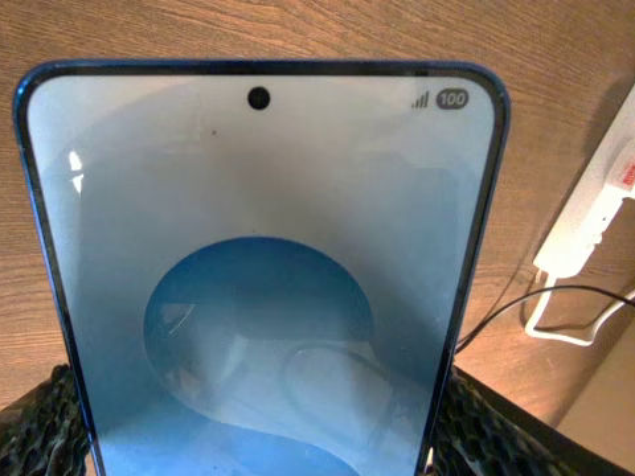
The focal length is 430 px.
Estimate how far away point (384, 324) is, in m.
0.078
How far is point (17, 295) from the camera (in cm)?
23.0
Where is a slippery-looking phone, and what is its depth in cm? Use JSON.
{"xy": [261, 191], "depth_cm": 6.8}
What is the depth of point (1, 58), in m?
0.181
